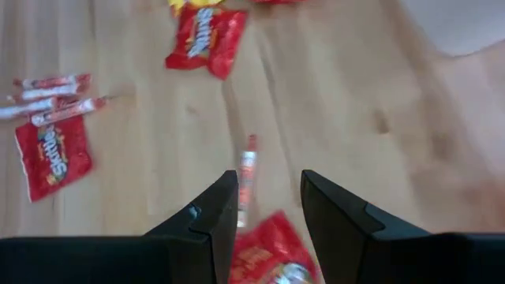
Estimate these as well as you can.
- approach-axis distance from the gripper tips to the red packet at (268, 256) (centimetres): 5.7
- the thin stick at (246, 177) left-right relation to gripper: left
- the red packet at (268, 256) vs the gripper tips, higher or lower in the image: lower
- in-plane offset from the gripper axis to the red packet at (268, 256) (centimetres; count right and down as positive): 0.3, 9.7
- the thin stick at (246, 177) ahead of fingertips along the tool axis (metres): 0.099
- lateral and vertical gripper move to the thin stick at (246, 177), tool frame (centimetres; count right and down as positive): -1.5, 5.1
